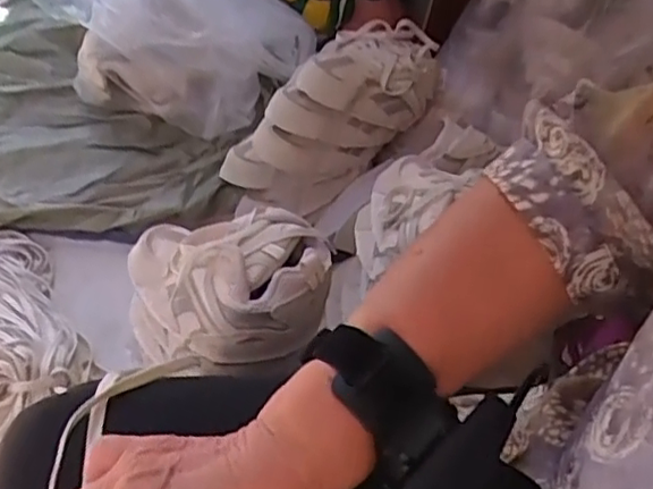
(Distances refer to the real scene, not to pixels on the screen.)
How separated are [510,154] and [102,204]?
80.9 cm

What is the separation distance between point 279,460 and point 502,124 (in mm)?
797

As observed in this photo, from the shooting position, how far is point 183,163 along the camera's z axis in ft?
3.528

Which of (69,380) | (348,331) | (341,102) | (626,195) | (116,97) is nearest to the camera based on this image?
(626,195)

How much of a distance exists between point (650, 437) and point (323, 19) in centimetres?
117.1

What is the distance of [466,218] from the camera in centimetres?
30.9

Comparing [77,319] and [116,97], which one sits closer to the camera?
[77,319]

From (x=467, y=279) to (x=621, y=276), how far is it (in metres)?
0.070

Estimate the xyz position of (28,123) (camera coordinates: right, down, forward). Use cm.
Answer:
(-47.9, -19.6, 110.8)

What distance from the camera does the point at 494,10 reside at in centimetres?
104.4

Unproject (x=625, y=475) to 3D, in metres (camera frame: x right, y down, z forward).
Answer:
(0.097, 0.075, 0.225)

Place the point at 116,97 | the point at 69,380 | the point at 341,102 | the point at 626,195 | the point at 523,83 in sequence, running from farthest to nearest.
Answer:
the point at 116,97 > the point at 523,83 > the point at 341,102 > the point at 69,380 > the point at 626,195

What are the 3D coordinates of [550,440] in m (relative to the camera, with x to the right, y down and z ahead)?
(0.105, 0.092, 0.325)

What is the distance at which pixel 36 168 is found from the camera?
3.377 feet

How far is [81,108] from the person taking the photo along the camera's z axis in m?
1.131

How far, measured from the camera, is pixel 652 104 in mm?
280

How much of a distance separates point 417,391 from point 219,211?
0.766m

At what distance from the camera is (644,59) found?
902 mm

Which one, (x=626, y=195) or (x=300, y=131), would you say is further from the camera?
(x=300, y=131)

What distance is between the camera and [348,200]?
0.974 meters

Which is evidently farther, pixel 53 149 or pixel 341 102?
pixel 53 149

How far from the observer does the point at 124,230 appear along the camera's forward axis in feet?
3.298

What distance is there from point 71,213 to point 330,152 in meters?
0.383
